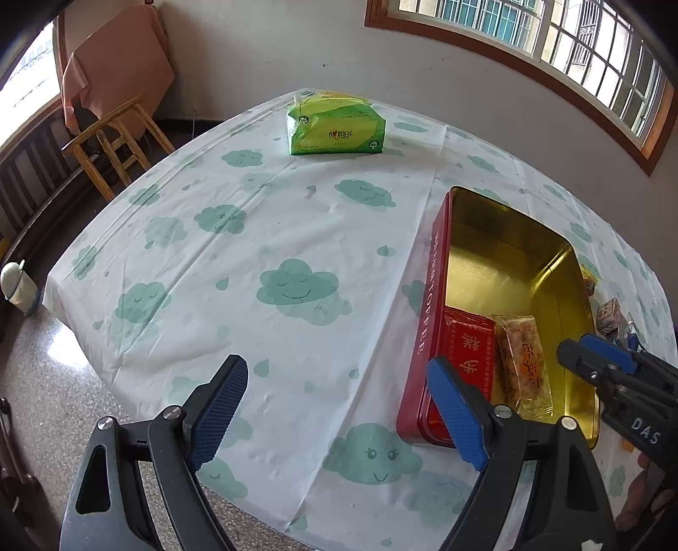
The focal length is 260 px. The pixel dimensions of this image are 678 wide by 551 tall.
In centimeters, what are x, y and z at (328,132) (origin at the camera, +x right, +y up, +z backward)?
(-1.2, 20.8, -30.4)

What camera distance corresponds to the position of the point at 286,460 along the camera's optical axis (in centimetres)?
14.3

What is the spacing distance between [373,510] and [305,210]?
0.27 meters

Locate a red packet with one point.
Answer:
(468, 352)

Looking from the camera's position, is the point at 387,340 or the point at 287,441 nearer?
the point at 287,441

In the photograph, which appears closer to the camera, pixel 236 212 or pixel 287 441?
pixel 287 441

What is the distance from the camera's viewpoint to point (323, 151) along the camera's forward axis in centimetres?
32.7

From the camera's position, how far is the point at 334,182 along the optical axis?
0.970ft

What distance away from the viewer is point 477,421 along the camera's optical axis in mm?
66

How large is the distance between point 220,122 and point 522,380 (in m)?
2.04

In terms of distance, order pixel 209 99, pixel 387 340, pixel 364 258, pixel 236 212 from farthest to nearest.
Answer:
1. pixel 209 99
2. pixel 236 212
3. pixel 364 258
4. pixel 387 340

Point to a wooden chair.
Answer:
(115,140)

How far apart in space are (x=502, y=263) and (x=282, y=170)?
289 millimetres

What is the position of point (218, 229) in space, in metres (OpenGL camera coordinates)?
(-0.123, 0.061, -0.245)

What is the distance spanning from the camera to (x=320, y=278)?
22.2 cm

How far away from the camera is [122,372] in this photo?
15.6 centimetres

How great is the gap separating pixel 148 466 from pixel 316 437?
14.0 centimetres

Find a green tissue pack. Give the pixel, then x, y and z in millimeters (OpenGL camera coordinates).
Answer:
[335,125], at (-3, 218, -303)

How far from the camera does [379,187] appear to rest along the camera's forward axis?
11.73 inches

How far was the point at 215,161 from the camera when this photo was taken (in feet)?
1.04
